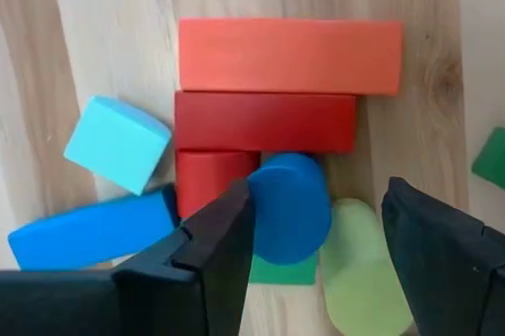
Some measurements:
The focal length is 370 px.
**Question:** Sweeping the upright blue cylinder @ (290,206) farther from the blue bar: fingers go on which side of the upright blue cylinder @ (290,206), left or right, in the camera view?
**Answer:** left

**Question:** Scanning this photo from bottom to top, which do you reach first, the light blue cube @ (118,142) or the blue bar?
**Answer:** the blue bar

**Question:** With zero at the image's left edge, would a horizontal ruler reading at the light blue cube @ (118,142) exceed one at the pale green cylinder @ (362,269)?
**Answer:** no

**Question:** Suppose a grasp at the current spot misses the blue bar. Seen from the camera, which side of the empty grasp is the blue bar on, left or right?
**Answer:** left

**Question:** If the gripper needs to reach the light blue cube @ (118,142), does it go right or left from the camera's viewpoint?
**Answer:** left

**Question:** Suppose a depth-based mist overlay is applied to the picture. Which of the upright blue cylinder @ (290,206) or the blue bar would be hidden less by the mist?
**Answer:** the upright blue cylinder

